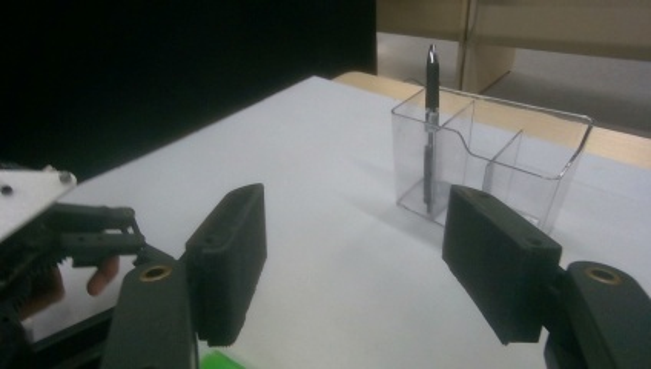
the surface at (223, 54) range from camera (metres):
1.02
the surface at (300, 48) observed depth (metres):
1.25
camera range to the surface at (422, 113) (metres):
0.30
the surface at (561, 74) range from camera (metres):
1.94
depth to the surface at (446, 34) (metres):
1.69
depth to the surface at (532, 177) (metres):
0.21
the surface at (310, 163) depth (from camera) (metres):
0.41
